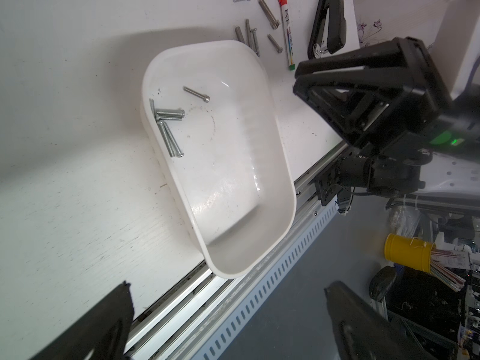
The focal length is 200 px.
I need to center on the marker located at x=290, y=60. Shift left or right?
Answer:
Right.
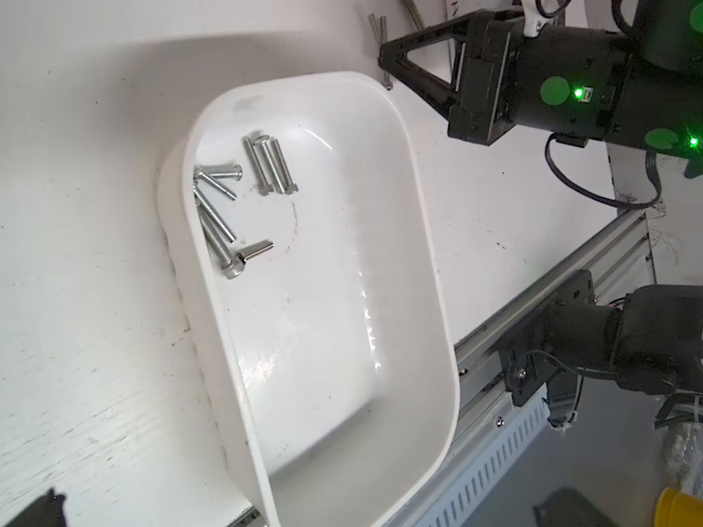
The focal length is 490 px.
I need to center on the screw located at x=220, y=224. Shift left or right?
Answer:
Left.
